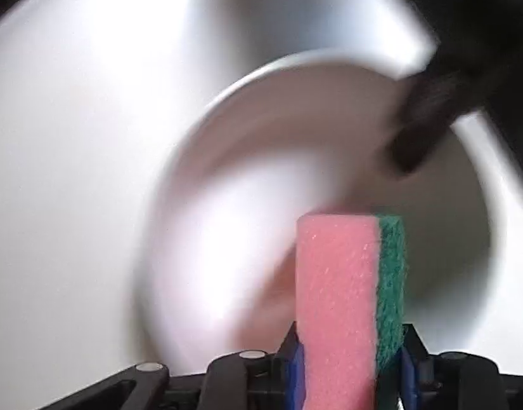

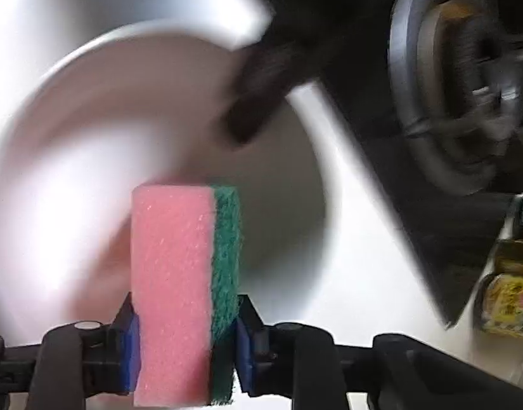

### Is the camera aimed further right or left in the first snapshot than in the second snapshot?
left

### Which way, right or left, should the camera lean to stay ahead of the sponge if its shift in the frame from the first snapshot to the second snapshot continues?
left

